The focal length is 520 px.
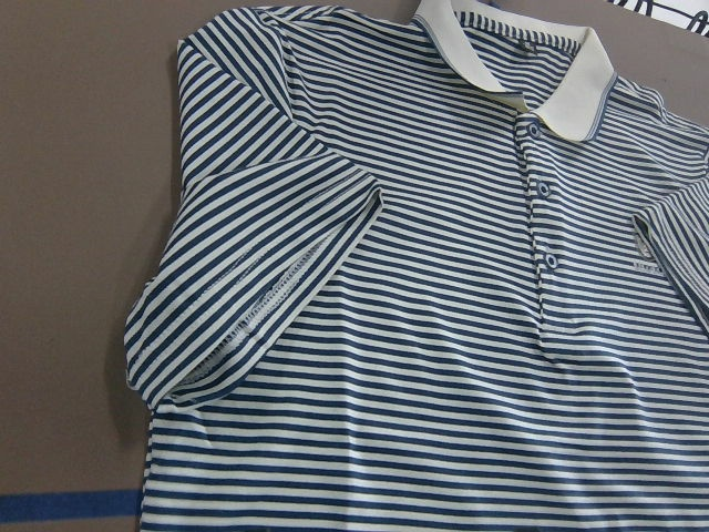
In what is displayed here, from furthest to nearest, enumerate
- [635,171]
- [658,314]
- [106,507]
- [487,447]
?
[635,171] > [658,314] > [487,447] > [106,507]

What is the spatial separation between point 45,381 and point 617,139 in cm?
41.1

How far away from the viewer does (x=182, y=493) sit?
0.699 feet

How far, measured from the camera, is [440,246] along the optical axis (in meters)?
0.305

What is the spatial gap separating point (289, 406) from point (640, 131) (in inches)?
14.21

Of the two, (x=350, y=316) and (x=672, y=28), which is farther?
(x=672, y=28)

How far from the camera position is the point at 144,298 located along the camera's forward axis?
22.5cm

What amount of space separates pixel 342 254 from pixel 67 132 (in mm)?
149

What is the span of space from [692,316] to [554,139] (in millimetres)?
159

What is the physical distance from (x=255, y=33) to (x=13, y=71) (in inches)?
4.91

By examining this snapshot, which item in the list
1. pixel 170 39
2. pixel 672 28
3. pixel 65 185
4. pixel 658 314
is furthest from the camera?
pixel 672 28

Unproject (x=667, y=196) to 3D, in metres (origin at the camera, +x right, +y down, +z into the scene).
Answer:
(0.240, -0.055, 0.394)

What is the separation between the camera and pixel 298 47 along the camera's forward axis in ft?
1.056

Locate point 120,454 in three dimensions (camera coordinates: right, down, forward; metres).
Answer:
(-0.098, 0.077, 0.214)

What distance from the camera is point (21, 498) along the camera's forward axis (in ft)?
0.641

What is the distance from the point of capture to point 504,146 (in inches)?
13.91

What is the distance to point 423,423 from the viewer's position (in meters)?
0.262

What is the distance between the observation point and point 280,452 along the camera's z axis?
0.232 meters

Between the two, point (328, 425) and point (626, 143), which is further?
point (626, 143)

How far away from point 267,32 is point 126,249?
150 millimetres

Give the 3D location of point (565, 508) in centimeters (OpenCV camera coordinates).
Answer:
(11.2, 12.7, 27.3)

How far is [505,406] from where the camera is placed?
0.282 meters

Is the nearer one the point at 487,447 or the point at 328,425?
the point at 328,425
